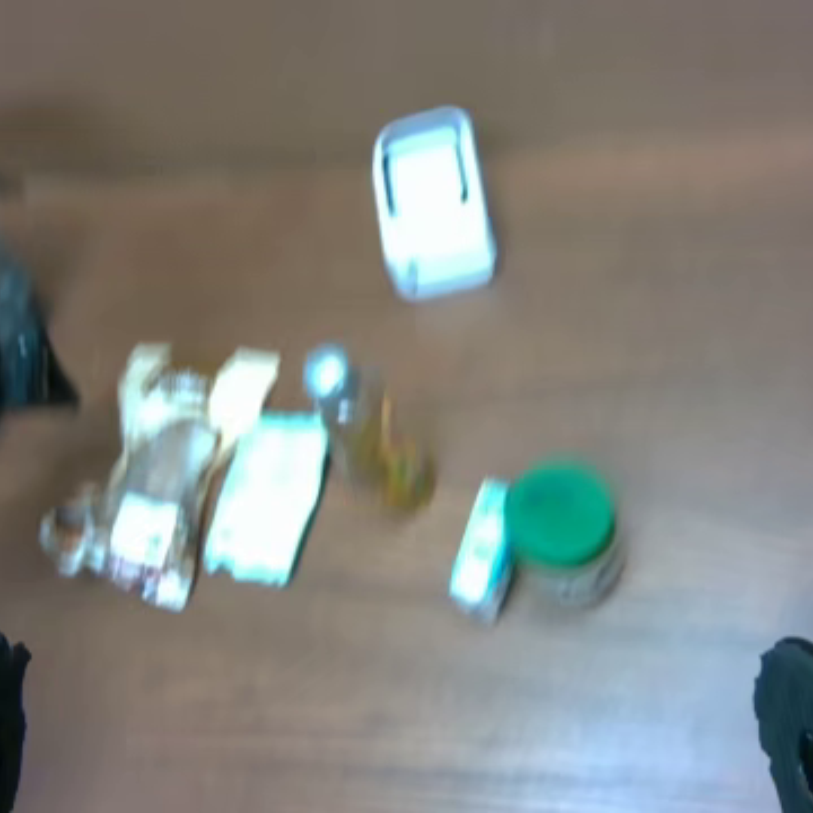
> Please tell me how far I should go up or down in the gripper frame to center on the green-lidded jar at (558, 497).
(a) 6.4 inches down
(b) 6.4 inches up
(a)
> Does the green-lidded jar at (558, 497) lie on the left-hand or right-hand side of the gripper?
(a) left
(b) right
(b)
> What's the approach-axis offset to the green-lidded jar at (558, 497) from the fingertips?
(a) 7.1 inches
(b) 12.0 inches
(b)
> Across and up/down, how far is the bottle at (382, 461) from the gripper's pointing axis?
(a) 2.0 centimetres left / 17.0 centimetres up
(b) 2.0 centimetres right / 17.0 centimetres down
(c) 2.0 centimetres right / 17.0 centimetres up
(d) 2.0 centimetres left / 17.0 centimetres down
(d)
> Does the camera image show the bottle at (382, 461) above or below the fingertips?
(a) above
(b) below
(a)
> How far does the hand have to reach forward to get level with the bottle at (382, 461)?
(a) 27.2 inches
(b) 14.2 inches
(b)
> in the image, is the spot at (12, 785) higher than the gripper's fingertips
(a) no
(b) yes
(a)
